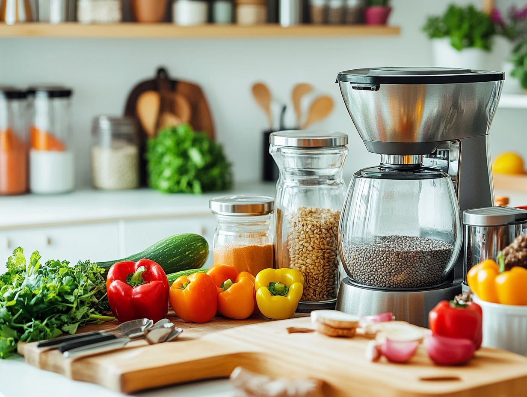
The tall glass jar of grains @ <310, 210> less wide than 0.53 ft?
[1] Yes
[2] No
[1] Yes
how wide would u say the clear glass dome @ <400, 228> is
[1] 3.2 ft
[2] 0.9 ft
[3] 1.8 ft
[4] 0.5 ft
[4] 0.5 ft
Could you tell me the width of the plastic container with orange contents @ <50, 140>?
[1] 0.3 ft
[2] 0.1 ft
[3] 0.2 ft
[4] 0.5 ft
[1] 0.3 ft
Which is farther from the spot the photo was taken from, the metal spoon @ <122, 342> or the green zucchini @ <170, 254>?
[1] the metal spoon
[2] the green zucchini
[2] the green zucchini
